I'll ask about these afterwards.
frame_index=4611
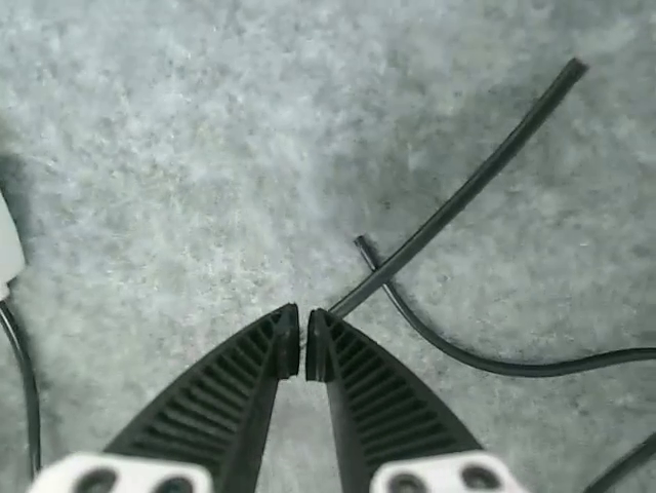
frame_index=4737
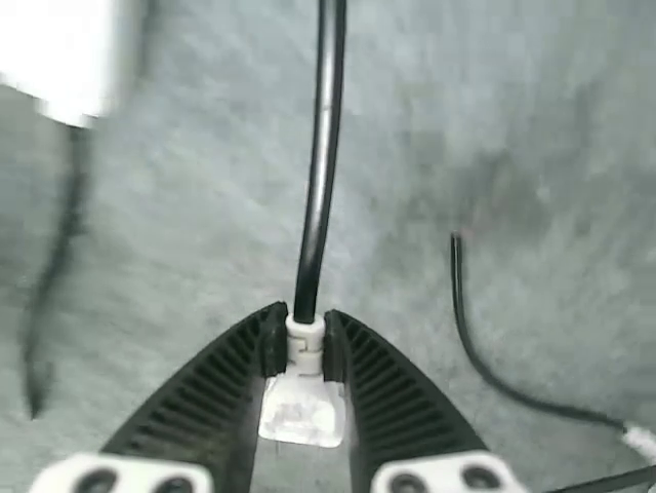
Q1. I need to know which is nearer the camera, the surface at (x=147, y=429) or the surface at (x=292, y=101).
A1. surface at (x=147, y=429)

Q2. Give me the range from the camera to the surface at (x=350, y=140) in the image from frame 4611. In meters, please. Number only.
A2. 0.154

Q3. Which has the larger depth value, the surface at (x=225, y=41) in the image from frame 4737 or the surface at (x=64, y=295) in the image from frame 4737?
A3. surface at (x=64, y=295) in the image from frame 4737

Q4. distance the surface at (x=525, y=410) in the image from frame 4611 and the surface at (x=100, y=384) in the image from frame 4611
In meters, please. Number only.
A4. 0.163

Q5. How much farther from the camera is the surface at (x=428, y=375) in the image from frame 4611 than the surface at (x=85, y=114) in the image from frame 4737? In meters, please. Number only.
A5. 0.027

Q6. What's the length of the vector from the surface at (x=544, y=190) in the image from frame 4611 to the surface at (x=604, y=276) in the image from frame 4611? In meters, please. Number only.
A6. 0.037

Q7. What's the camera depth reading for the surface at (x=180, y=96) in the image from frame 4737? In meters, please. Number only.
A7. 0.155

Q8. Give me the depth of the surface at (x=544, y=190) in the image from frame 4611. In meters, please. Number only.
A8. 0.154

